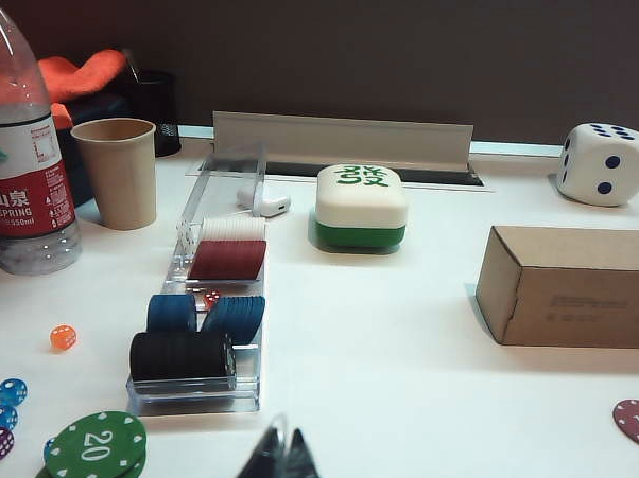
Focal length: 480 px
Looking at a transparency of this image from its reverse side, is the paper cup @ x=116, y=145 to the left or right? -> right
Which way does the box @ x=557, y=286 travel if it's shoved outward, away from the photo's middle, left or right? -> right
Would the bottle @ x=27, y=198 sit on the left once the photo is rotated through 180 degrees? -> no
